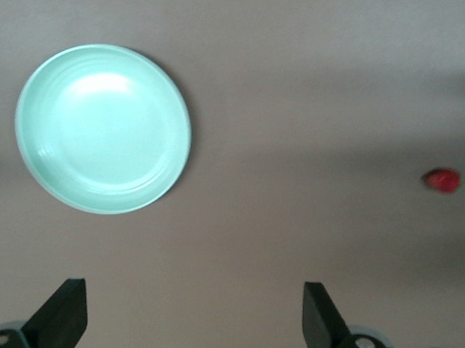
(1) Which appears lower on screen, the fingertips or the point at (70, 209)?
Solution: the fingertips
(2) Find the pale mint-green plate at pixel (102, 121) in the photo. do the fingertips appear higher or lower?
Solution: lower
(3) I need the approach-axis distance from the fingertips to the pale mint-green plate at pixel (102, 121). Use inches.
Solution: 11.3 in
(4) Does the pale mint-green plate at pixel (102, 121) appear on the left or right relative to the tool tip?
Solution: left
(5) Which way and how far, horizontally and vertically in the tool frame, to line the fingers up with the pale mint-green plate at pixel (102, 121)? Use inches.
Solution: left: 5.1 in; up: 3.4 in
